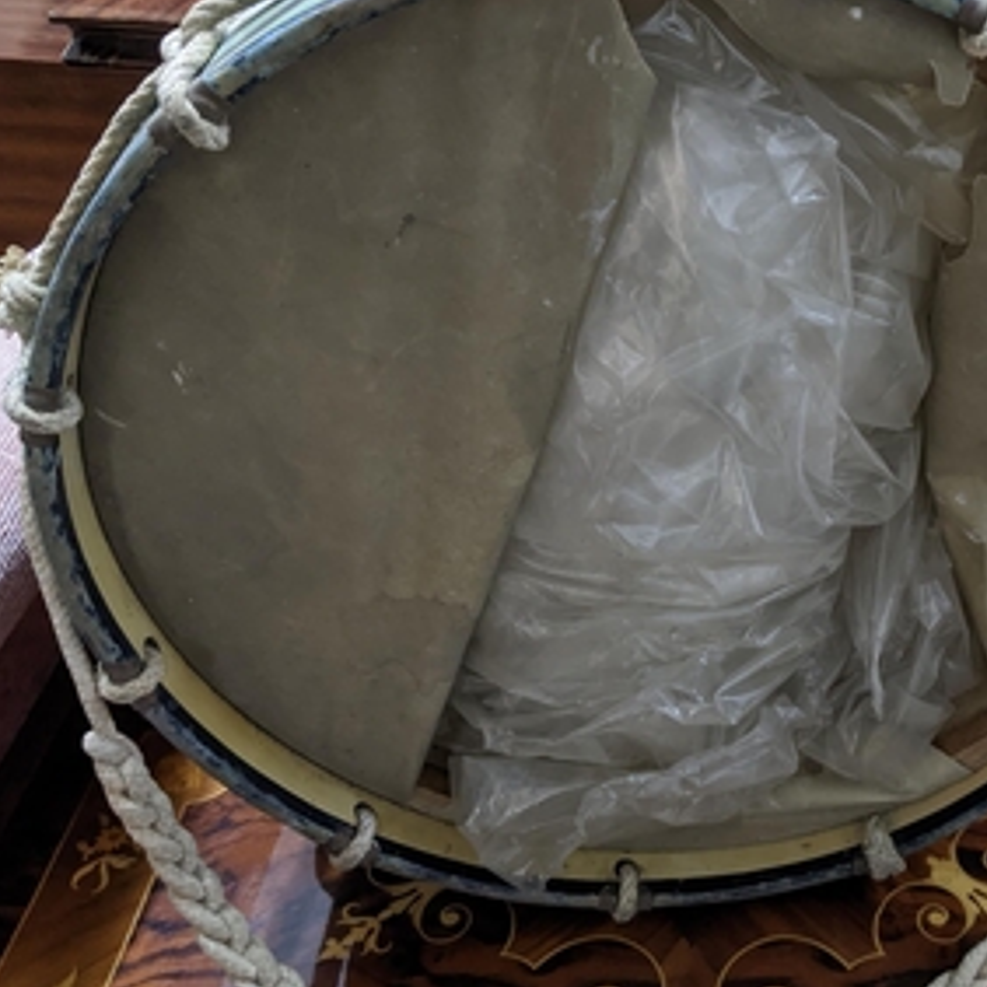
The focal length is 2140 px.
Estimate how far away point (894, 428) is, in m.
0.777
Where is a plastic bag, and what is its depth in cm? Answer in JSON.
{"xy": [726, 491], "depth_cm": 76.3}
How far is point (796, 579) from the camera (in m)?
0.792
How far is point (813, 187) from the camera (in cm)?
72.3
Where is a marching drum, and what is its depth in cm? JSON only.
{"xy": [635, 365], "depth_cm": 73.3}
